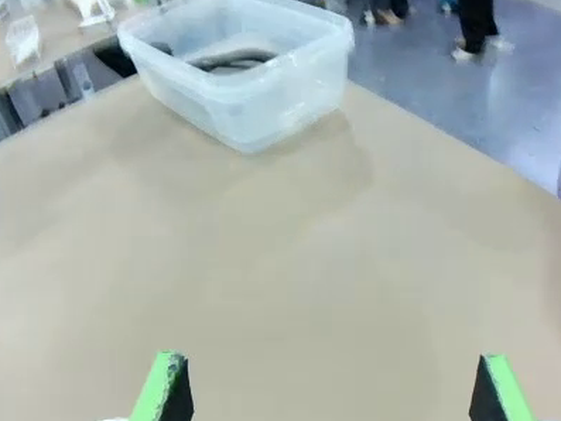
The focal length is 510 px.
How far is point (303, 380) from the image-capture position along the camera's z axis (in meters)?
0.390

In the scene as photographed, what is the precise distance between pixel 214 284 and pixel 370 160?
235mm

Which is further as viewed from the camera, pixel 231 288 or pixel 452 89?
pixel 452 89

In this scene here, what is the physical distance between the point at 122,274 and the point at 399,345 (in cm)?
28.3

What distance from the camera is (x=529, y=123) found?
211.3 cm

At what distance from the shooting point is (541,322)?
38.9cm

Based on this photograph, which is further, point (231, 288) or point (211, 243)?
point (211, 243)

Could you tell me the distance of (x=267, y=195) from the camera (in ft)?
1.846

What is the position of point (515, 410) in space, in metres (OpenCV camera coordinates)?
(0.052, 0.045, 0.100)

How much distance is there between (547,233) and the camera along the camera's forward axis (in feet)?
1.509

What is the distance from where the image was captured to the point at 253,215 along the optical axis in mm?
542

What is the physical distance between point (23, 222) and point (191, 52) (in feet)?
1.312

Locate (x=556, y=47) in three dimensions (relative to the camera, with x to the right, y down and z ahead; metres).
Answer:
(1.643, -1.002, 2.659)

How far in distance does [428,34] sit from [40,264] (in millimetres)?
2912

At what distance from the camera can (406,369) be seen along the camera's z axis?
0.383 m

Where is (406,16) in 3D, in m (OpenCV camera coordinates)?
(0.821, -1.301, 3.165)

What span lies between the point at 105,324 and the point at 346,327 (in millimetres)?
228

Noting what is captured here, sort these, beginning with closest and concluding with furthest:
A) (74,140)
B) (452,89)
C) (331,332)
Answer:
(331,332) < (74,140) < (452,89)

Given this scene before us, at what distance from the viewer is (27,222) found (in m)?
0.597

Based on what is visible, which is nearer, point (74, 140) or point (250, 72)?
point (250, 72)

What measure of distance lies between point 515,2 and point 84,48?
3022 millimetres

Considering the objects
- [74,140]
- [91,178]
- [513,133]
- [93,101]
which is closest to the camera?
[91,178]

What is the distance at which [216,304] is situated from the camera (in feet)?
1.509
